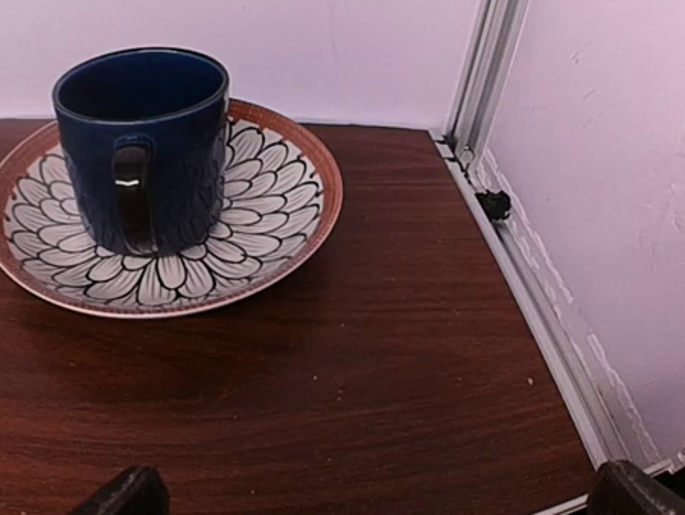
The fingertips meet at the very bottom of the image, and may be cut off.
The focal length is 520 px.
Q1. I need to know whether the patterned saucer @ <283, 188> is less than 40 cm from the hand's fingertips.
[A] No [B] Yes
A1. B

